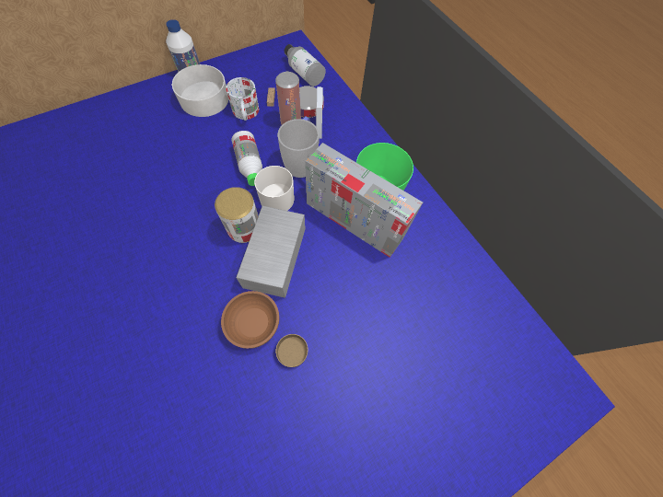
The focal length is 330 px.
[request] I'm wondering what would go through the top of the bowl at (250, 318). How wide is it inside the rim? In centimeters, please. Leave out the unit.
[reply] 9.7
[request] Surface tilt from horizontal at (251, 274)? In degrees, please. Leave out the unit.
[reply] 0
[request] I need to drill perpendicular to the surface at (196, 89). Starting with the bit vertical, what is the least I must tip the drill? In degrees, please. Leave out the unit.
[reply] 0
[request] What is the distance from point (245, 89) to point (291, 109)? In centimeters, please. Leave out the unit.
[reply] 16.3
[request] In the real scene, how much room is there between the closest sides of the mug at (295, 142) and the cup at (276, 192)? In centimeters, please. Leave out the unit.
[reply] 2.6
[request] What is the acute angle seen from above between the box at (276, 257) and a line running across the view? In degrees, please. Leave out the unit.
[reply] 78
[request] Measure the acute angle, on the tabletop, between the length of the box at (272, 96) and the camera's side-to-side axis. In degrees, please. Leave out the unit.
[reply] 90
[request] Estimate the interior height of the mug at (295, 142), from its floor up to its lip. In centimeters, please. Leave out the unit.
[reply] 10.3
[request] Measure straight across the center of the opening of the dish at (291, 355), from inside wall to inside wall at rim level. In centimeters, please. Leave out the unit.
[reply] 5.7
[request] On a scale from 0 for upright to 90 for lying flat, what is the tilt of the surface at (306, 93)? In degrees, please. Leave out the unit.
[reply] 90
